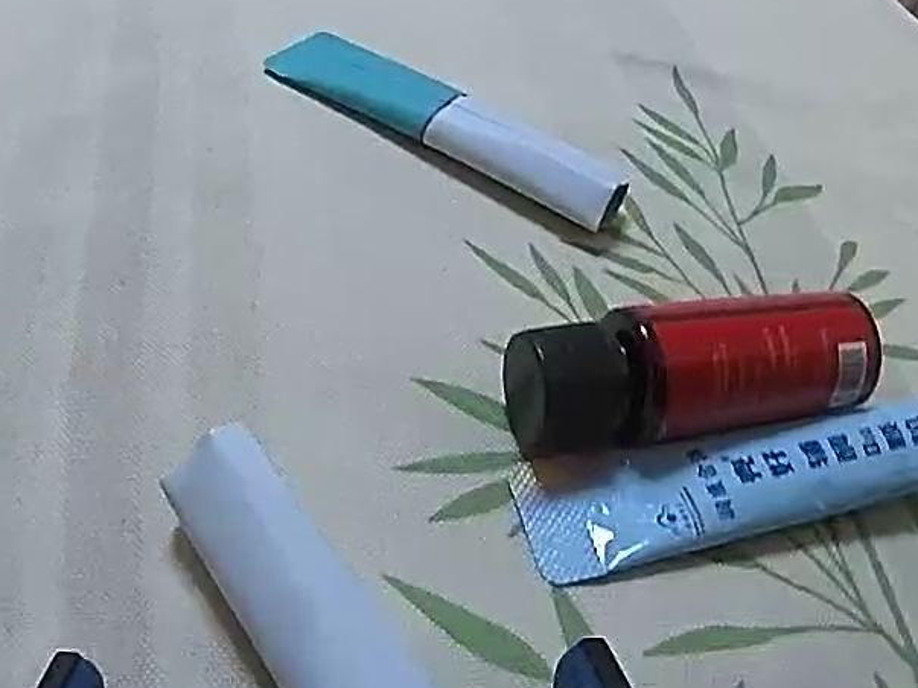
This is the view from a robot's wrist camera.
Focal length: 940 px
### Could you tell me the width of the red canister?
2.2 centimeters

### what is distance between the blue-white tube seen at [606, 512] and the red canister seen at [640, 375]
2.3 centimeters

